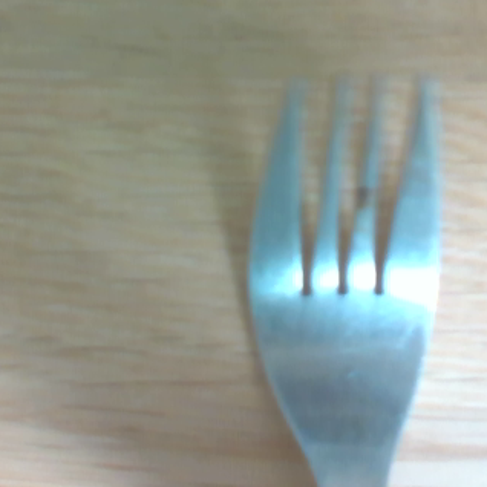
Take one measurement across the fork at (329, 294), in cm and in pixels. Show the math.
Real span ≈ 3.1 cm
Edge pixels: (250, 294), (437, 294)
Span in pixels = 437 − 250 = 187 px
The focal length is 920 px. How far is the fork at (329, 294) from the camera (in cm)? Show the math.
Distance from the camera = focal length × real span ÷ span in pixels = 920 × 3.1 ÷ 187 = 15.3 cm
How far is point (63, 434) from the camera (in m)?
0.16
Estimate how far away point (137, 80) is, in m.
0.15
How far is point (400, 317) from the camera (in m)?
0.15
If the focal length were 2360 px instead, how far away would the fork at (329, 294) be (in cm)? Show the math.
Distance from the camera = focal length × real span ÷ span in pixels = 2360 × 3.1 ÷ 187 = 39.1 cm
